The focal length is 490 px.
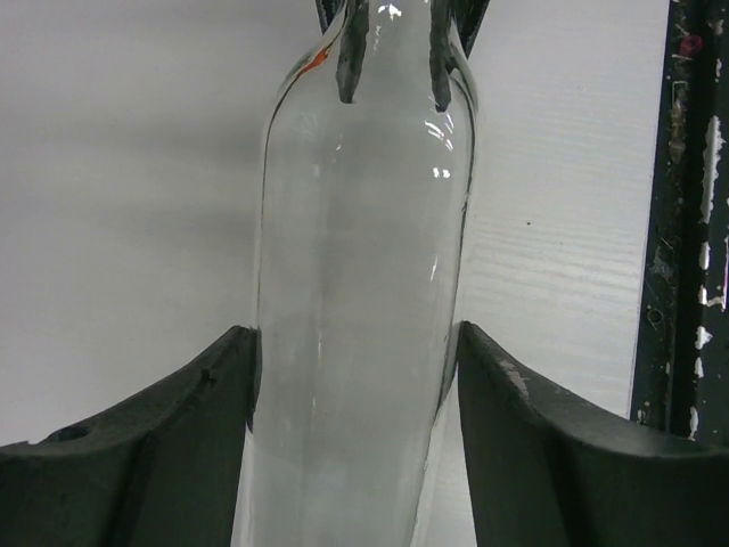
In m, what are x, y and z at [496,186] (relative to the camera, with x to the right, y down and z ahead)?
(0.058, -0.039, 0.218)

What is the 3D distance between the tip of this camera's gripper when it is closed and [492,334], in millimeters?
83

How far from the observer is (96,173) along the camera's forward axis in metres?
0.240

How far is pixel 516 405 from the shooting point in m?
0.090

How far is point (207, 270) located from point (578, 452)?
0.192 m

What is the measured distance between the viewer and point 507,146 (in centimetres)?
22.0

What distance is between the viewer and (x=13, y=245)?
0.785 feet

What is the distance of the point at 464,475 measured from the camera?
0.202 meters

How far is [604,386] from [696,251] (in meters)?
0.069

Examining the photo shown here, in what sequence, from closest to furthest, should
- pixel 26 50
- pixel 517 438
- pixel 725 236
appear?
pixel 517 438 < pixel 725 236 < pixel 26 50

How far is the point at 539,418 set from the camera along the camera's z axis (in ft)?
0.264

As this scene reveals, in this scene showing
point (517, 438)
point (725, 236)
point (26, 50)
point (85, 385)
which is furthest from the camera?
point (26, 50)

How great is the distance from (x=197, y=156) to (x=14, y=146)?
9.9cm

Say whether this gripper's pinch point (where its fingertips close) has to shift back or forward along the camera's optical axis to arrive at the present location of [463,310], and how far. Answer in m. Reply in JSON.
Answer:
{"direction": "forward", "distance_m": 0.062}

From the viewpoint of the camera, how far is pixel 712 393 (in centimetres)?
19.6

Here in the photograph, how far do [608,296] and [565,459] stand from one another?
0.517 ft

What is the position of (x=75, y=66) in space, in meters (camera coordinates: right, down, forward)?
(-0.149, -0.106, 0.250)

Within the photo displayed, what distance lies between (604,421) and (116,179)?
23.6 centimetres

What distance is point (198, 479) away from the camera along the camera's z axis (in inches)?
3.64

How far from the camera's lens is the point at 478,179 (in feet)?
0.719

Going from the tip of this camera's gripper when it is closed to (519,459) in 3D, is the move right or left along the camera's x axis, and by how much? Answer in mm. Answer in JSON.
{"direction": "right", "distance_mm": 31}

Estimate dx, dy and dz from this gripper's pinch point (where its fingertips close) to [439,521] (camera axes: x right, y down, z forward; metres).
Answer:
(0.033, 0.082, 0.051)

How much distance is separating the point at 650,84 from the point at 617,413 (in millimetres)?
144

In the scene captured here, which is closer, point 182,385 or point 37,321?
point 182,385

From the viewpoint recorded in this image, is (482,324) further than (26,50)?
No

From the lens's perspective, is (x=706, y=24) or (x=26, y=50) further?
(x=26, y=50)

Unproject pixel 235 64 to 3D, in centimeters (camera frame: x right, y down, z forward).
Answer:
(-6.4, -10.3, 24.1)
